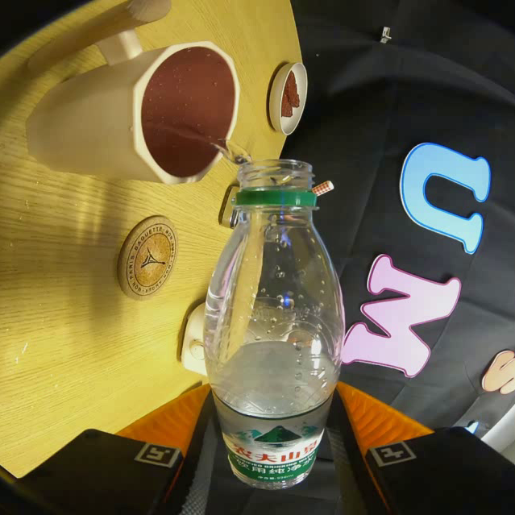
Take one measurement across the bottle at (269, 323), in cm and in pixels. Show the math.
Physical size: about 5.4 cm
Edges: (205, 320), (343, 327)
Apparent size = sqrt((343 - 205)^2 + (327 - 320)^2) = 138 px
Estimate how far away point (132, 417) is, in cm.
24.5
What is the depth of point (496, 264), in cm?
56.9
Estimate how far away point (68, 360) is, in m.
0.16
